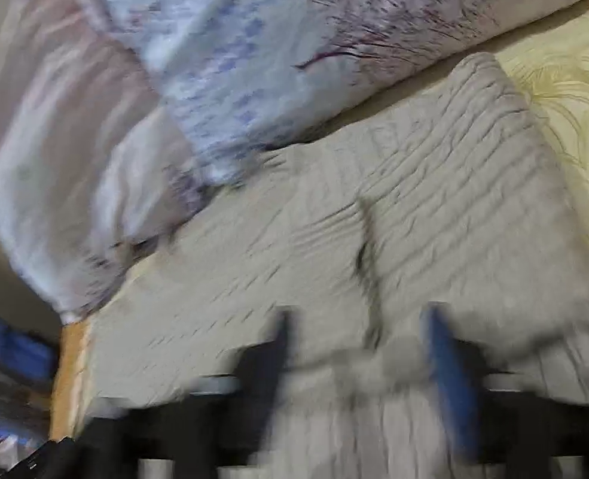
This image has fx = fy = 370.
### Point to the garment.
x=421, y=203

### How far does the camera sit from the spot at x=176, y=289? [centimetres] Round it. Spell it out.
Thirty-four centimetres

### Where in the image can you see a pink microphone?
Not in frame

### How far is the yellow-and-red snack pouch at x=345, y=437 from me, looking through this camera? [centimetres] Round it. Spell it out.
Yellow-and-red snack pouch not visible

